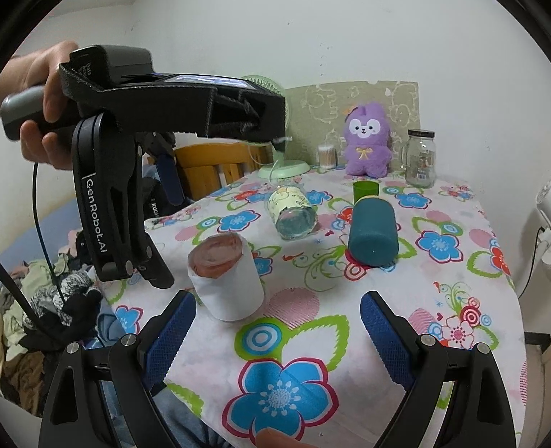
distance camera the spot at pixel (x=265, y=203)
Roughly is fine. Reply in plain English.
The spot at pixel (x=265, y=203) has a depth from the camera of 20 in.
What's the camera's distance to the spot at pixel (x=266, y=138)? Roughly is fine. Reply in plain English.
The distance from the camera to the spot at pixel (x=266, y=138) is 4 in.
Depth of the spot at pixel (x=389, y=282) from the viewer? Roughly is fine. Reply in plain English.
Seen from the camera, the spot at pixel (x=389, y=282) lies at a depth of 9 in.
